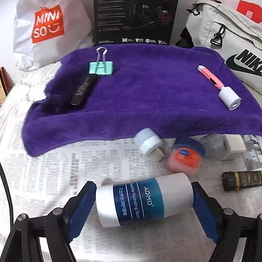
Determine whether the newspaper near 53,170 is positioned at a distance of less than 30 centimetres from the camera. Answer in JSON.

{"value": true}

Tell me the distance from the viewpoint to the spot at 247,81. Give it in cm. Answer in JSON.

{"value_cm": 25.8}

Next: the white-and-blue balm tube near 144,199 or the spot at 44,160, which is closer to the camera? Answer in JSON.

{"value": "white-and-blue balm tube near 144,199"}

